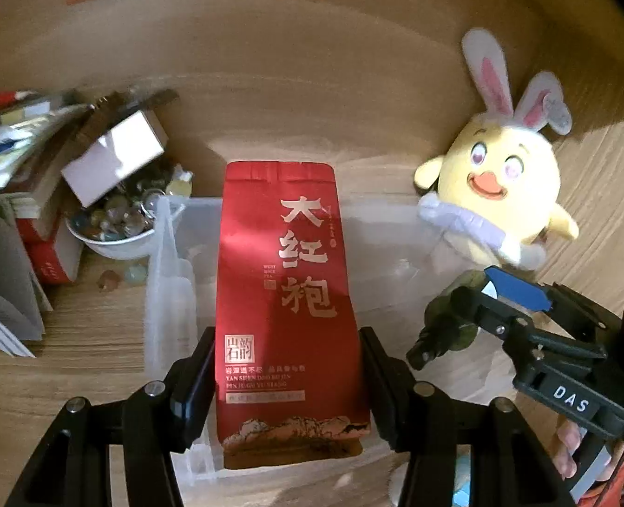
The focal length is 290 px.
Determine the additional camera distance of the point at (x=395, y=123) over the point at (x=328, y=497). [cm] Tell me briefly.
Something like 16.1 cm.

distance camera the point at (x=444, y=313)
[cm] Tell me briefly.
Somewhere near 15.9 cm.

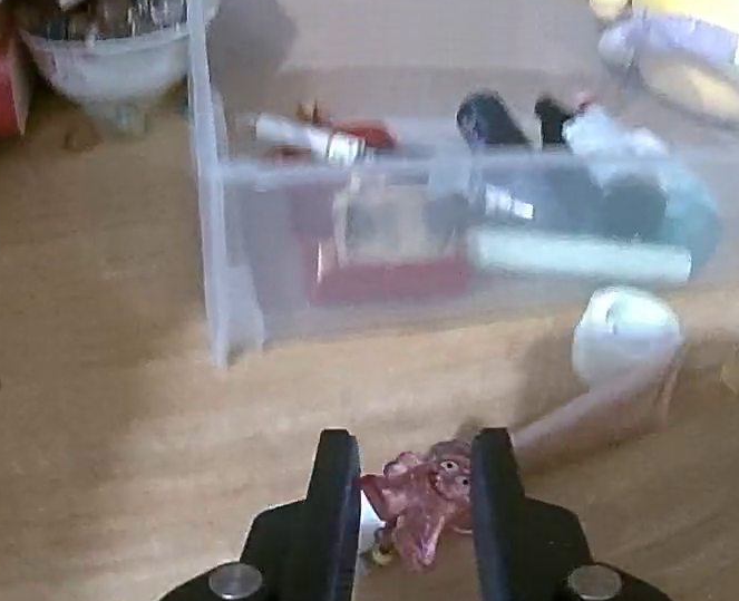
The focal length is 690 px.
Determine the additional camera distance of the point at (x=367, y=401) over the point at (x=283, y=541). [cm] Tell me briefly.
Something like 13.4 cm.

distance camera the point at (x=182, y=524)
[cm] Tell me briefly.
Somewhere near 18.3 cm.

